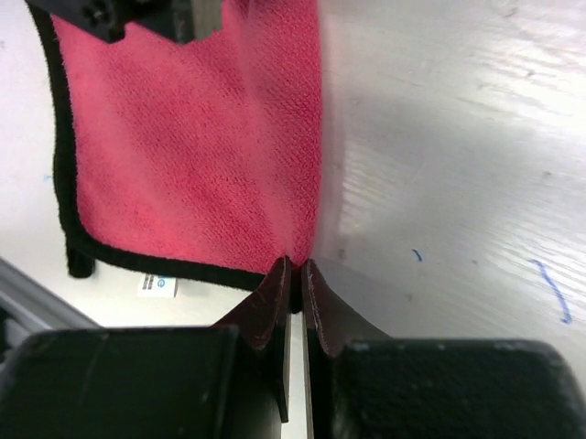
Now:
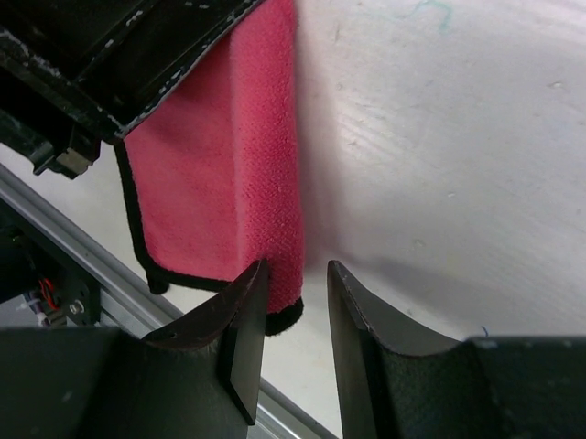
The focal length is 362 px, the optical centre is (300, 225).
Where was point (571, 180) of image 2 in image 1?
[466, 56]
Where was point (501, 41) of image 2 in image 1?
out of view
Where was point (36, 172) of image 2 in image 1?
moved
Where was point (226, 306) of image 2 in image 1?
on the gripper
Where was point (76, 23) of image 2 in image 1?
out of view
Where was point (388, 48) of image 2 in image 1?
out of view
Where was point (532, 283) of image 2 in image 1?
[453, 181]
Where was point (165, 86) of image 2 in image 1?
moved
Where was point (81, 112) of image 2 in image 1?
moved
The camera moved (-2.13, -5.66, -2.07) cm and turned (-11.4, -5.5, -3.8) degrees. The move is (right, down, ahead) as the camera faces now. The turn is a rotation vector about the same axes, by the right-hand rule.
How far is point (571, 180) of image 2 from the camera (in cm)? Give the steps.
In image 1: (466, 56)
Lens distortion: small
Corrected for the turn = (466, 56) rotated by (11.4, 5.5, 3.8) degrees = (551, -40)
Parallax in y = -40 - 180 = -220 px
Pixels from centre = -40 - 225 = -265 px
Depth = (focal length × move down - pixels from centre × move ahead) / parallax = (362 × (-5.66) - (-265) × (-2.07)) / (-220) = (-2048.92 - 548.55) / (-220) = -2597.47 / (-220) = 11.8 cm
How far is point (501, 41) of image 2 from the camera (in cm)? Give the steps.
In image 1: out of view, so can't triangulate
Estimated depth ≈ 11.4 cm
